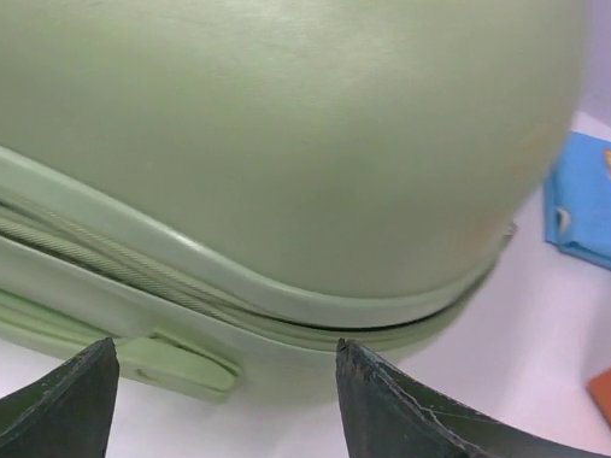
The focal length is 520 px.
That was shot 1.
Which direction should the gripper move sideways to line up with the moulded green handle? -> Left.
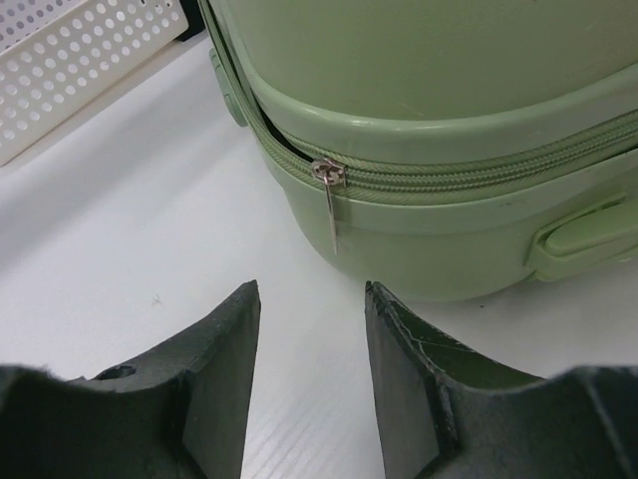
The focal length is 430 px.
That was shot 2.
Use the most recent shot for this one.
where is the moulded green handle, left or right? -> Right.
